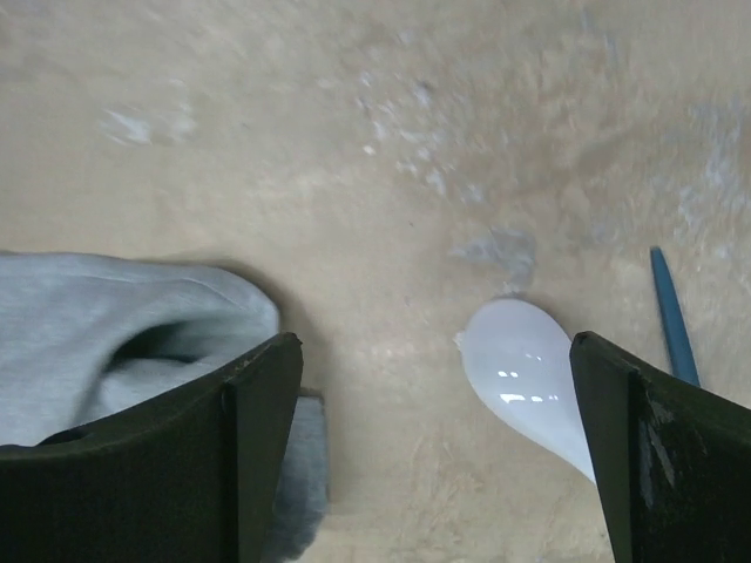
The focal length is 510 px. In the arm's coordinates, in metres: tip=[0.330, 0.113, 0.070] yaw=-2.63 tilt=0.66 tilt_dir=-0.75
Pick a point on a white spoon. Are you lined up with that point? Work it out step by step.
White spoon: pixel (516, 343)
Spot straight below the gripper: (468, 292)
Gap right in the image: about 0.020 m
Gap up in the image: about -0.020 m
Image right, in the arm's axes = (cos(yaw), sin(yaw)) = (cos(-2.63), sin(-2.63)) = (-0.872, -0.490)
Image up, in the arm's axes = (-sin(yaw), cos(yaw)) = (0.490, -0.872)
Move = gap right * image right + gap up * image up = 0.020 * (-0.872, -0.490) + (-0.020) * (0.490, -0.872) = (-0.027, 0.008) m
Target = tip + move = (0.330, 0.113) + (-0.027, 0.008) = (0.303, 0.121) m
Length of the move = sqrt((-0.027)^2 + 0.008^2) = 0.028 m
Lined up (within 0.02 m)? 0.028 >= 0.02, so no
